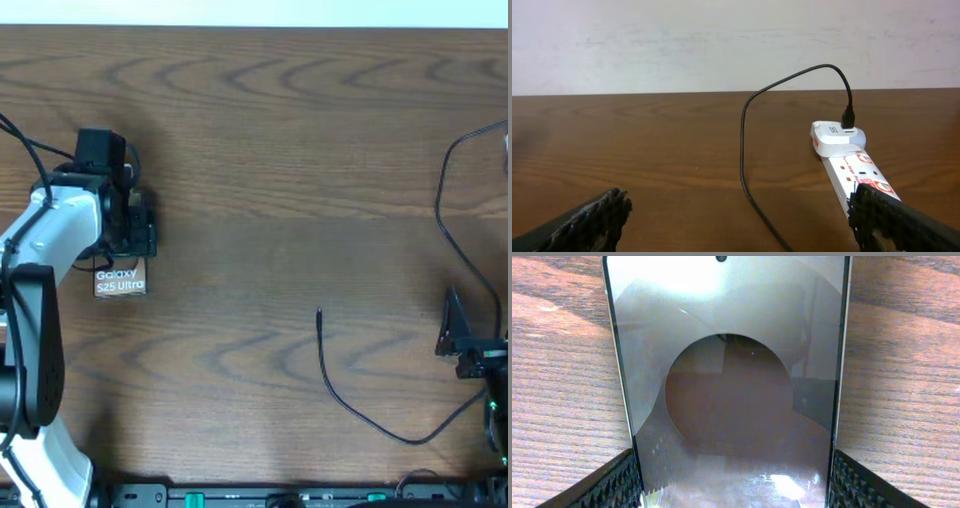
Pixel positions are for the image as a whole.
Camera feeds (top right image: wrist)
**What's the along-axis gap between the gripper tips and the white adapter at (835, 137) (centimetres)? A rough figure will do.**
About 22 centimetres, forward only.

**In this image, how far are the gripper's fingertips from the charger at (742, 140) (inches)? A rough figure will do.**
I estimate 12 inches.

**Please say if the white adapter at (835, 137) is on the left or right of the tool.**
Right, I think.

